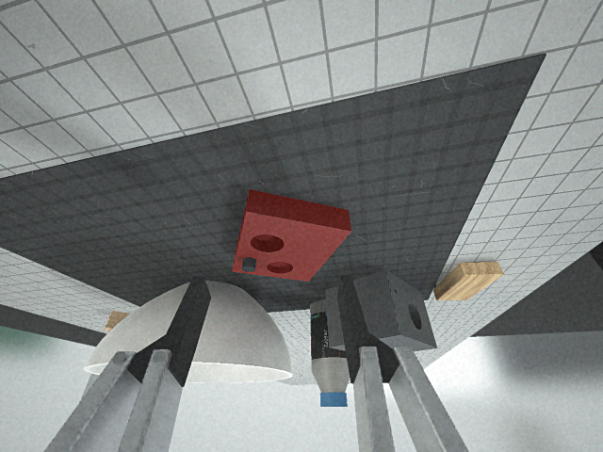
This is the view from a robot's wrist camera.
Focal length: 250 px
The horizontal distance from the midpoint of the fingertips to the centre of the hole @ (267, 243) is 2.3 cm.
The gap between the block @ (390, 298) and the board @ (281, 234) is 6.4 cm.
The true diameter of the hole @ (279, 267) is 2.2 cm.
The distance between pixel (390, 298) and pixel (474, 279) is 8.3 cm.
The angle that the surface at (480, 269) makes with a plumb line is 2 degrees.
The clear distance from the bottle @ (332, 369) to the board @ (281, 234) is 10.4 cm.
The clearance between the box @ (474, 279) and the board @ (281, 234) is 13.8 cm.
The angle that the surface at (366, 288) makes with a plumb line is 0 degrees.
